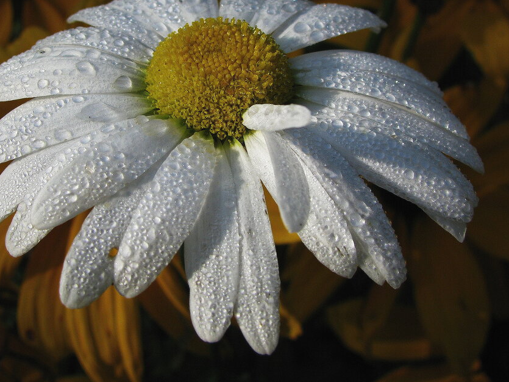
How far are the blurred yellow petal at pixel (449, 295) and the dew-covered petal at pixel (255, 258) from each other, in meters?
Straight line: 0.058 m.
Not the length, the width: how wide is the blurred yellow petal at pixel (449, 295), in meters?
0.013 m or so.
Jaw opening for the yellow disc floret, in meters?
The yellow disc floret: about 0.020 m.
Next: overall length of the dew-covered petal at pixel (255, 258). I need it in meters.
My estimate is 0.027 m.
